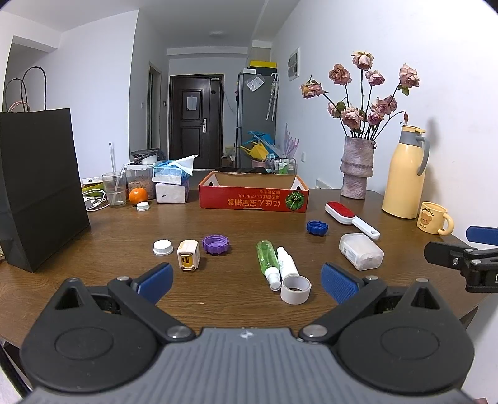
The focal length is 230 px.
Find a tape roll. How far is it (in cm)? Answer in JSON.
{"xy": [295, 290], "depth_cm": 35.8}
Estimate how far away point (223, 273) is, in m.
0.402
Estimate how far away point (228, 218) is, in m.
0.647
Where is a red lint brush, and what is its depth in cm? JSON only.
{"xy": [350, 218], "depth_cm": 60.4}
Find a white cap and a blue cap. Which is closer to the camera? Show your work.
White cap: pixel (162, 248), depth ≈ 44.4 cm
Blue cap: pixel (317, 227), depth ≈ 54.4 cm
Comparison: 44.4 < 54.4
Closer to the camera: white cap
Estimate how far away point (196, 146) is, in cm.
492.9
